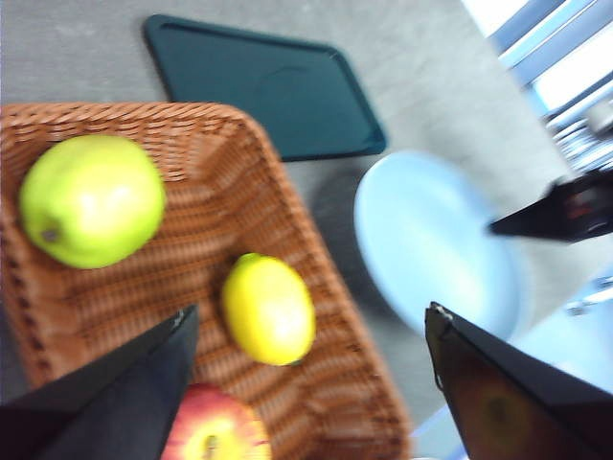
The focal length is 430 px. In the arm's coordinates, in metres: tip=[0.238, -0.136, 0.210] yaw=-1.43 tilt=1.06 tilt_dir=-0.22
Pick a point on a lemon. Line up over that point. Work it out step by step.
Lemon: at (269, 308)
Going straight down, the gripper lands at: (140, 439)
Gap right in the image ≈ 0.051 m
Gap up in the image ≈ 0.074 m
Image right, in the arm's axes = (cos(yaw), sin(yaw)) = (cos(-1.43), sin(-1.43)) = (0.140, -0.990)
Image up, in the arm's axes = (-sin(yaw), cos(yaw)) = (0.990, 0.140)
Move = gap right * image right + gap up * image up = 0.051 * (0.140, -0.990) + 0.074 * (0.990, 0.140) = (0.080, -0.040) m
Target = tip + move = (0.238, -0.136) + (0.080, -0.040) = (0.318, -0.176) m
Length of the move = sqrt(0.080^2 + (-0.040)^2) = 0.089 m
Already lined up (within 0.02 m)? 0.089 >= 0.02, so no
